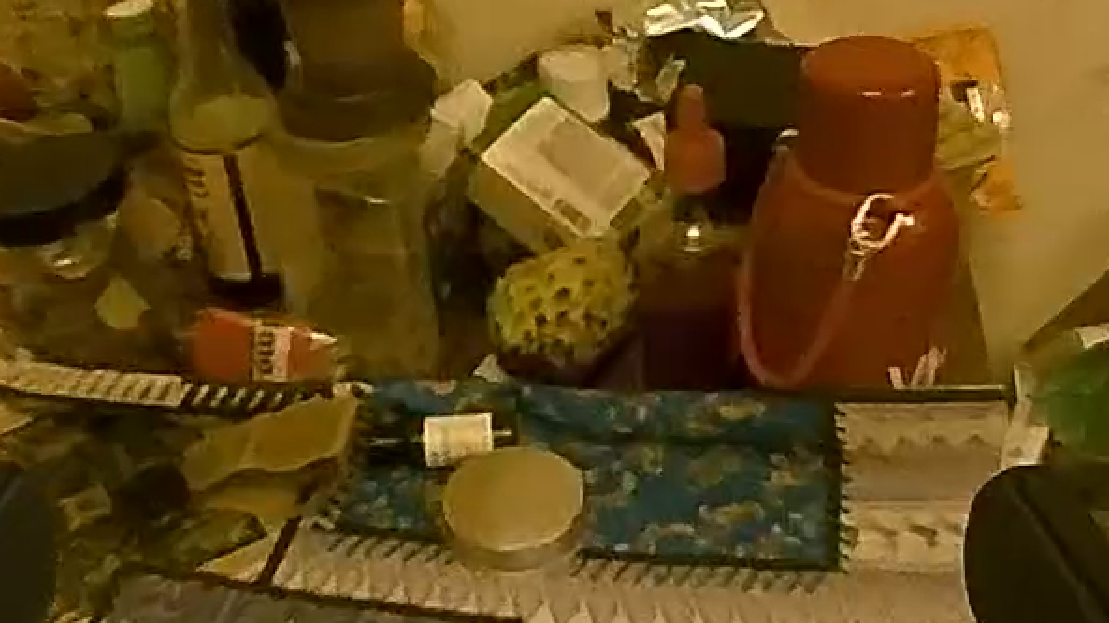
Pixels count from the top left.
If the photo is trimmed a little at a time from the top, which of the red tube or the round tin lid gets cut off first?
The red tube
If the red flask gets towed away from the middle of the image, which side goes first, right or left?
Right
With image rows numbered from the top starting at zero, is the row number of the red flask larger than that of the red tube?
No
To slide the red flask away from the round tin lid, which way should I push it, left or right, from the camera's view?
Right
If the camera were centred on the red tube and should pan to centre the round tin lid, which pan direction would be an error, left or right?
Left
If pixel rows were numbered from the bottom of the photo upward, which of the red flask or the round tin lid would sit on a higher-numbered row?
The red flask
